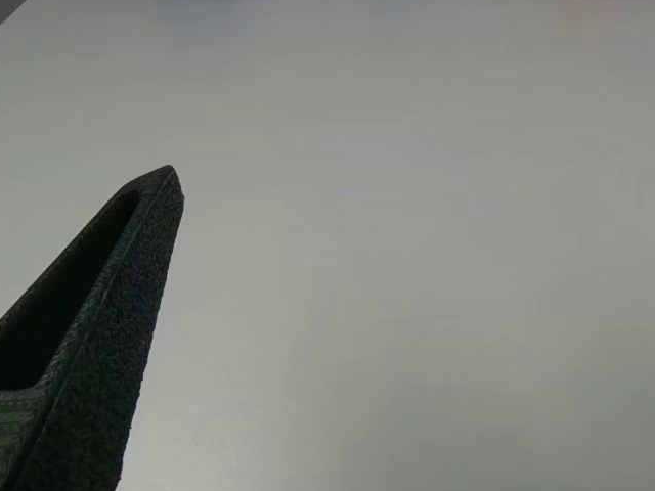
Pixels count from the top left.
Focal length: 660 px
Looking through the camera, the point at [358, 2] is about 48cm away.
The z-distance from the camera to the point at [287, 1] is 49cm.
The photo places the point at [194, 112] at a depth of 38cm.
